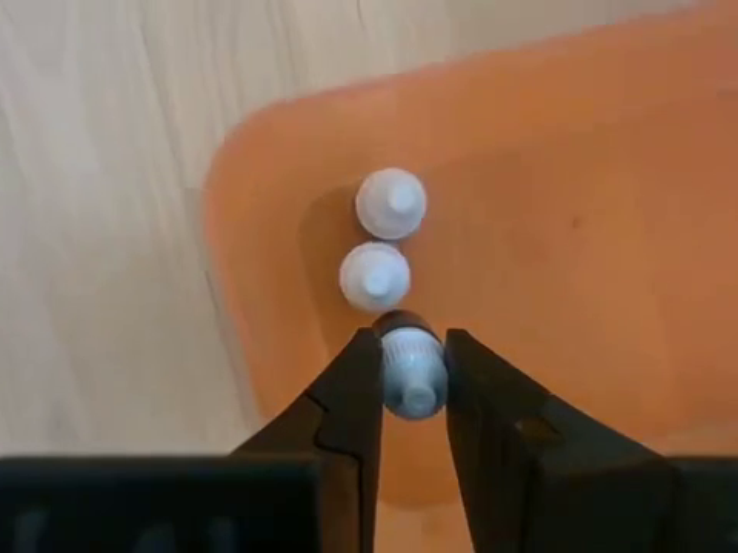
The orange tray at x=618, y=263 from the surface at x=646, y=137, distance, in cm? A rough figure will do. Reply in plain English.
Roughly 4 cm in a straight line.
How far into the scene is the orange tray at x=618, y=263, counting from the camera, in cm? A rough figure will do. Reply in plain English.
Close to 16 cm.
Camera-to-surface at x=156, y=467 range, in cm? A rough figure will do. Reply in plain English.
Somewhere near 3 cm.
